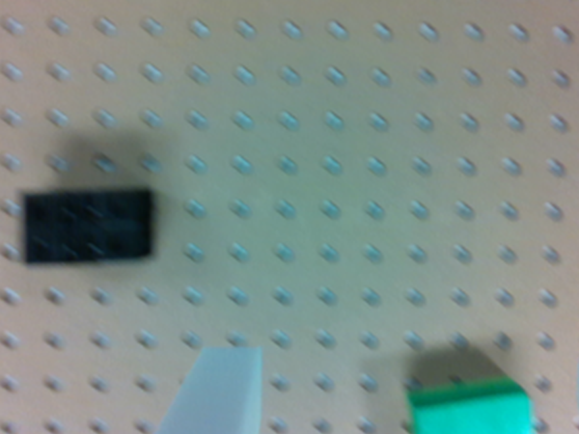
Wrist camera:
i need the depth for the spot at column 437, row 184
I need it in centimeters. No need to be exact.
34
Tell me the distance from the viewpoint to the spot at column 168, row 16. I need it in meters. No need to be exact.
0.33
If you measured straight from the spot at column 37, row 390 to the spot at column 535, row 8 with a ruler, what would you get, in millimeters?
352
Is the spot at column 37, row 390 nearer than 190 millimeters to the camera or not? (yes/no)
no
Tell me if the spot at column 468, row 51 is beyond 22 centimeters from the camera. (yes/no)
yes
